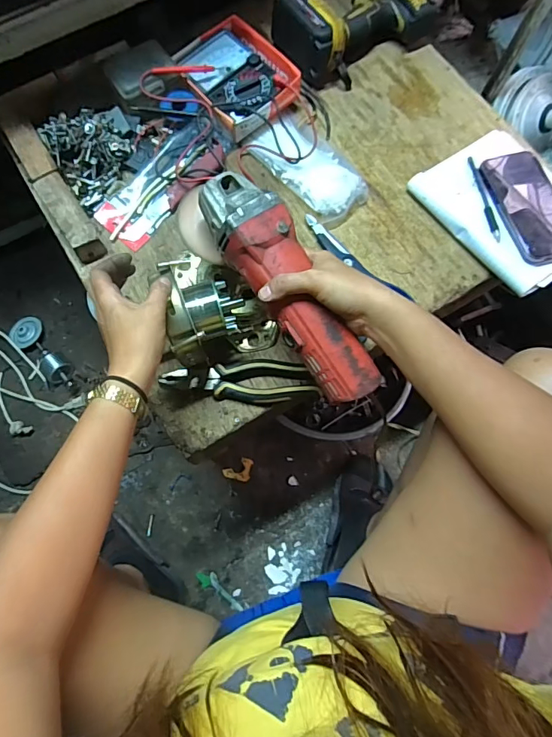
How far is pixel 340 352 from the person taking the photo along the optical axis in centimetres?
43.2

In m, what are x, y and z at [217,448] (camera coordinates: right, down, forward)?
(-0.114, 0.151, 0.846)

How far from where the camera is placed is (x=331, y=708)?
25.2 centimetres

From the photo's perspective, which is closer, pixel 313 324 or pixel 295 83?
pixel 313 324

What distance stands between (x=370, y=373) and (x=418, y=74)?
0.551 meters

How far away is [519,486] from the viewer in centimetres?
36.2

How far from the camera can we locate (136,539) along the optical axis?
782mm

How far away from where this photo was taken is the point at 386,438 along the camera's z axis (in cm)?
87.1

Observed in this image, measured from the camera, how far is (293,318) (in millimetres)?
436

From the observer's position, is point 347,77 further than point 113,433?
Yes

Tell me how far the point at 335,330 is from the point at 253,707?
0.299 meters

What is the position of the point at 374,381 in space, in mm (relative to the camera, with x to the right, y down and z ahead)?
(91, 12, 439)

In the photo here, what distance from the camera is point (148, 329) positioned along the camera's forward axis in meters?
0.409

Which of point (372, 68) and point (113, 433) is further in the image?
point (372, 68)

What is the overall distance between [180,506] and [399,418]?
0.421 m

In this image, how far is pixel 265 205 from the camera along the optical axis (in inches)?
16.88

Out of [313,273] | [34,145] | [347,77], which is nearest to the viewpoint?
[313,273]

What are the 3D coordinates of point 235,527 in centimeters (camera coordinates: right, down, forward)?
(-7.8, 28.8, 81.1)

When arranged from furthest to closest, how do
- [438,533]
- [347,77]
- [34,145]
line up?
[347,77] → [34,145] → [438,533]

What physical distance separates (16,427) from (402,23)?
36.76 inches

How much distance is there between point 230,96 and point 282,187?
0.494 feet

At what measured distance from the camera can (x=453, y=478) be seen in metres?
0.447

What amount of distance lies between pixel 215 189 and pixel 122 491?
1.949 feet
